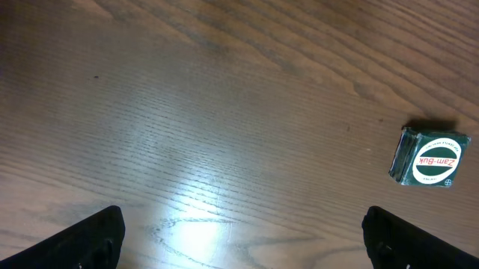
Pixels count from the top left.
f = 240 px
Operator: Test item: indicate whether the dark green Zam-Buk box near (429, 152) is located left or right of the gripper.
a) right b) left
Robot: a)
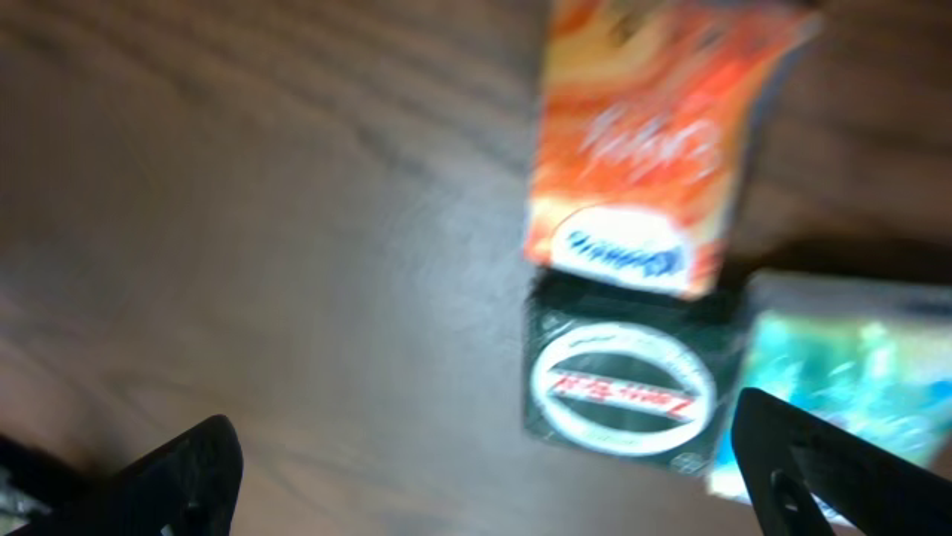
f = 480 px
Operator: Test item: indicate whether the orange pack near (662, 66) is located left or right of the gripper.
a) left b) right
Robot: b)
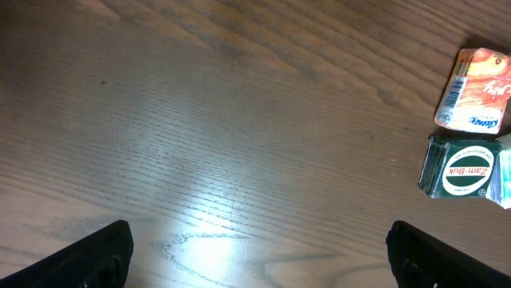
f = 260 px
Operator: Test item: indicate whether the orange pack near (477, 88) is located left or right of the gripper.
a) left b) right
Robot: b)
